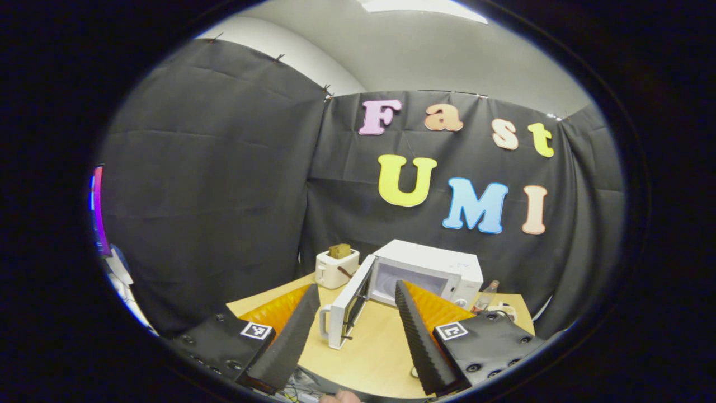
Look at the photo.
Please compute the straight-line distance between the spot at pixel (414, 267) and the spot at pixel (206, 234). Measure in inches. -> 39.7in
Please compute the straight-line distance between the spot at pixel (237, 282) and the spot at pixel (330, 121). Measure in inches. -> 58.9in
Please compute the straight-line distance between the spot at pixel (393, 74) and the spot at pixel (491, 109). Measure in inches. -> 90.2in
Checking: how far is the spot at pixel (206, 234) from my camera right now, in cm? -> 68.0cm
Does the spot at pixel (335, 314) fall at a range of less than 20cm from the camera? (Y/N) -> N
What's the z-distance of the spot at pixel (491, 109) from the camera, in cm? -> 81.9cm
